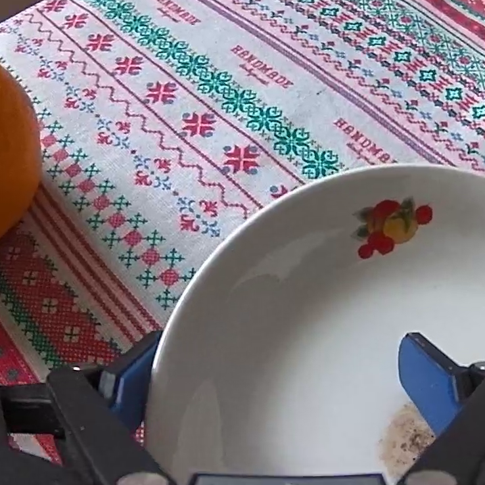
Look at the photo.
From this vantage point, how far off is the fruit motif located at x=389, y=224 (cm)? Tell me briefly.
The estimated depth of the fruit motif located at x=389, y=224 from the camera is 16.7 centimetres.
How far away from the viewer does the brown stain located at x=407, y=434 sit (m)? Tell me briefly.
Measured from the camera, the brown stain located at x=407, y=434 is 0.144 metres away.
